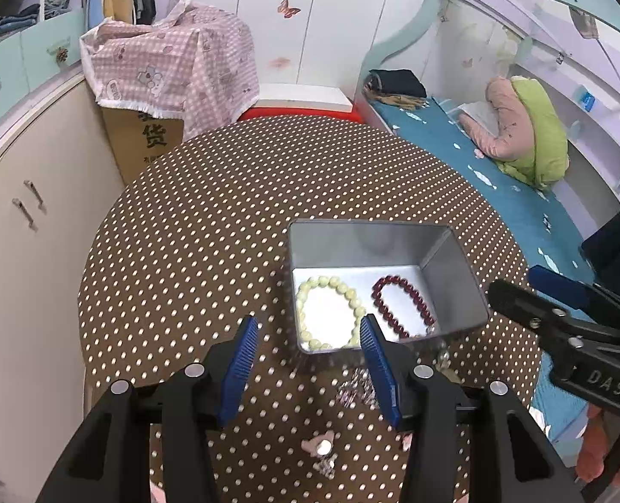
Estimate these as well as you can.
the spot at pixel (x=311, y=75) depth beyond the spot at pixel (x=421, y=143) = 305 millimetres
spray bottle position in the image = Spray bottle not visible
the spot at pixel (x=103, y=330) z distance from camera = 175 millimetres
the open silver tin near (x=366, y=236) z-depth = 212 millimetres
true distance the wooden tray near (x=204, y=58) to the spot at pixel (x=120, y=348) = Wooden tray not visible
